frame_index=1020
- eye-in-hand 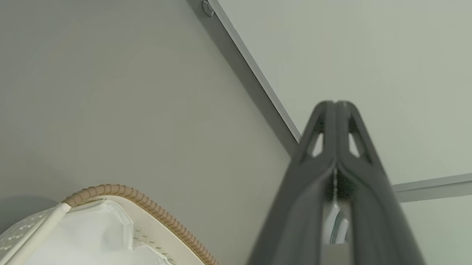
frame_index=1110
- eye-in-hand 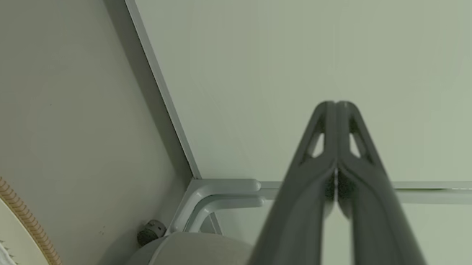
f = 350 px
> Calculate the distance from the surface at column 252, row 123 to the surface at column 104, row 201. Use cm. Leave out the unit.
33.2
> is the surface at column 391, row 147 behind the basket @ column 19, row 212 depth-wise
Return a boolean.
True
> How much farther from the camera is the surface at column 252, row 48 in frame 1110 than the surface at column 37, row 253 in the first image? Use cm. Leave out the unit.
28.1
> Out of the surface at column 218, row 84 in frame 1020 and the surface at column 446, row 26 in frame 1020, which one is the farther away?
surface at column 218, row 84 in frame 1020
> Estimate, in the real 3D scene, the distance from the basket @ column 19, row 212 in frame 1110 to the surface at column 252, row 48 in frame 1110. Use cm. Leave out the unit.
44.5
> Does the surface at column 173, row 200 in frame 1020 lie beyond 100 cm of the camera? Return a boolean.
False
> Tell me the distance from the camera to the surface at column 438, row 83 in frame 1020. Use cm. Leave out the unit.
62.8
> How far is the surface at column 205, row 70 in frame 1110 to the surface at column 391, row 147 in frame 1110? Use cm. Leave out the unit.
45.1
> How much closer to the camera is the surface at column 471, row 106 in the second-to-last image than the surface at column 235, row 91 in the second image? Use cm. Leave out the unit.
15.9
